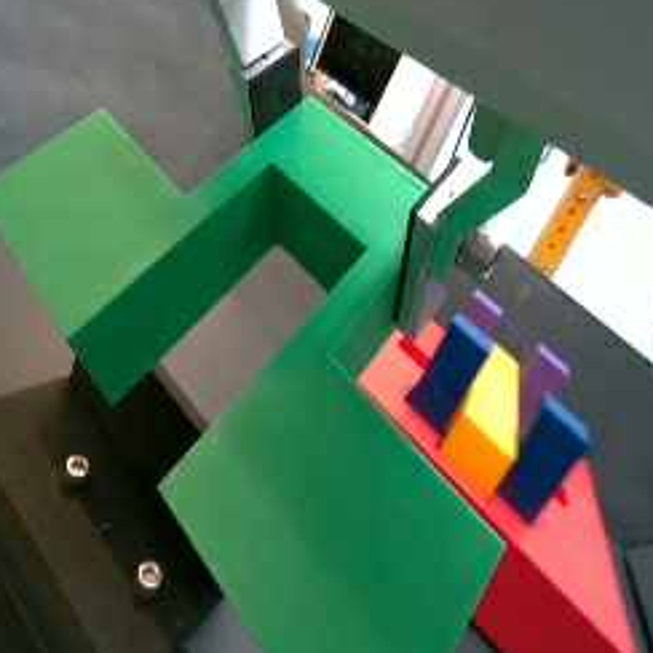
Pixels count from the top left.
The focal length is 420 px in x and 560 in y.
Question: What distance separates pixel (376, 557) from the camera?
(a) 3 in
(b) 2 in
Answer: (a)

Question: I'd like the distance from the camera to pixel (247, 92).
(a) 5 in
(b) 4 in
(c) 2 in
Answer: (a)

Question: Range to pixel (501, 574)?
(a) 5 in
(b) 10 in
Answer: (b)

Question: Pixel (418, 343) is it farther from camera than pixel (632, 469)?
(a) Yes
(b) No
Answer: (b)

Question: From this vantage point, how far off is pixel (392, 477)?
(a) 4 in
(b) 2 in
Answer: (a)

Question: I'd like the distance from the camera to pixel (413, 111).
(a) 110 in
(b) 12 in
(c) 25 in
(d) 52 in
Answer: (c)

